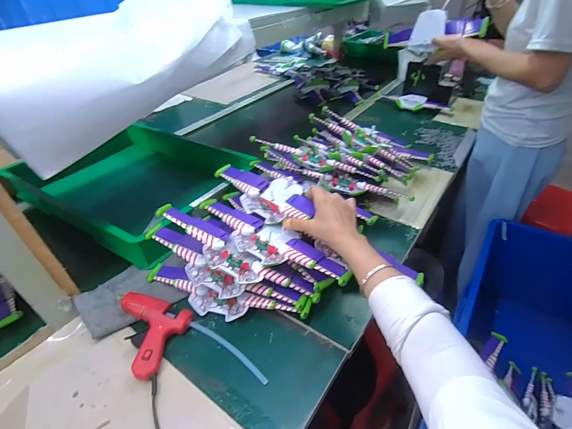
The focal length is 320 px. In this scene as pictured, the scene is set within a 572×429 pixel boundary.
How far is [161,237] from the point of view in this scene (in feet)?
1.862

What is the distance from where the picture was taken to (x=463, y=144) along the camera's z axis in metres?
0.926

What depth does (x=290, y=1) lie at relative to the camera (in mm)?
857

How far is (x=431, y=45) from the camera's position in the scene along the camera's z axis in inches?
34.97

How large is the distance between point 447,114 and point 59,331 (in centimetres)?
124.5

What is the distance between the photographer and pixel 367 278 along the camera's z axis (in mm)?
420

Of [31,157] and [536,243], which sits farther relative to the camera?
[536,243]

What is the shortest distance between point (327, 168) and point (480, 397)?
0.507 meters

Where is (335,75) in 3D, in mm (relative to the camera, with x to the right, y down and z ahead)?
(222, -618, 1435)

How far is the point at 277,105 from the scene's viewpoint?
140.0cm

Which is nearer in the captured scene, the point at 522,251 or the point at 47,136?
the point at 47,136

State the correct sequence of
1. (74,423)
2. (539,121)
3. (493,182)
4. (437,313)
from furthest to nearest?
(493,182)
(539,121)
(74,423)
(437,313)

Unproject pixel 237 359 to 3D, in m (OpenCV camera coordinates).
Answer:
(-0.071, 0.216, 0.477)

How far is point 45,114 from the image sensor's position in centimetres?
42.3

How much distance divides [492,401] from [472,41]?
874 mm

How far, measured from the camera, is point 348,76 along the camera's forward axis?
1421 mm

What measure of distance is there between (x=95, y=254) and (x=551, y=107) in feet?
3.920

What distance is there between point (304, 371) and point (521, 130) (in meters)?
0.820

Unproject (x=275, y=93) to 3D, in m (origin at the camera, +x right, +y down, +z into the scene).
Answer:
(-0.045, -0.520, 1.393)

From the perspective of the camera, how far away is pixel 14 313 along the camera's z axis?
21.45 inches

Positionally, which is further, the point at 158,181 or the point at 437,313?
the point at 158,181

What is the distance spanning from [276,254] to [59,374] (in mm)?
360

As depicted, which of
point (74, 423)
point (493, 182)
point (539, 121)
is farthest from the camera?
point (493, 182)
